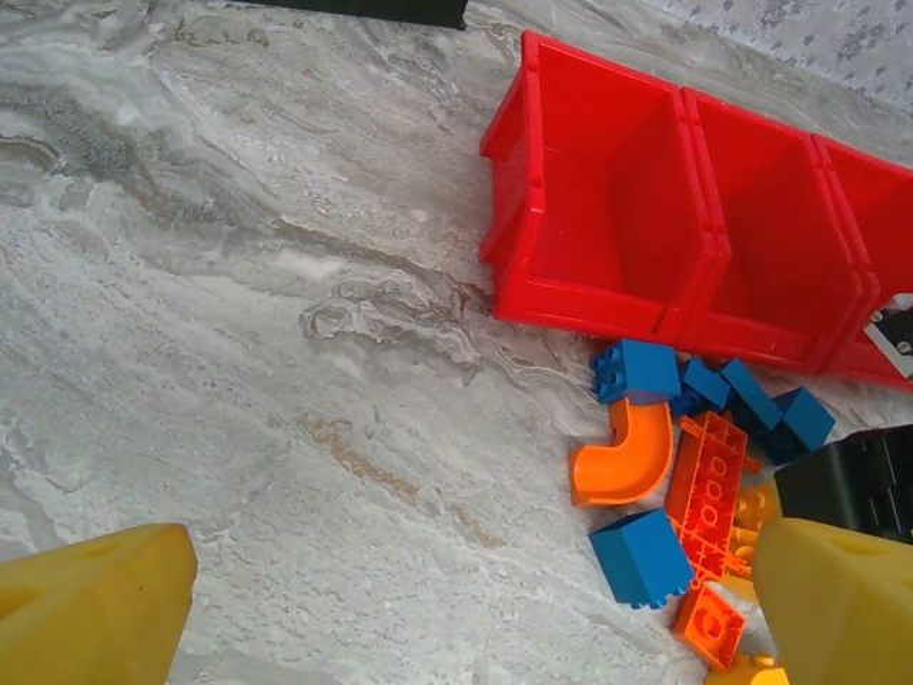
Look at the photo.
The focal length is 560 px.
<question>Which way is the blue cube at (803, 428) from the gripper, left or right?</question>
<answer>right</answer>
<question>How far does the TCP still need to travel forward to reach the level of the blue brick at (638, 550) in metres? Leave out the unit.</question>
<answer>0.144</answer>
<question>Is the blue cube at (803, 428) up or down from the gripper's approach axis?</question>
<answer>down</answer>
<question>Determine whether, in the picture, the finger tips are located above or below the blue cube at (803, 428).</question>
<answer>below</answer>
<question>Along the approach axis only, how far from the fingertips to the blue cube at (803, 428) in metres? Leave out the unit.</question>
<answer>0.234</answer>
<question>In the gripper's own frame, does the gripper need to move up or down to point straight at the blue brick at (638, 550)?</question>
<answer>down</answer>
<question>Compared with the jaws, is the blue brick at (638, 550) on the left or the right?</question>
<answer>right</answer>
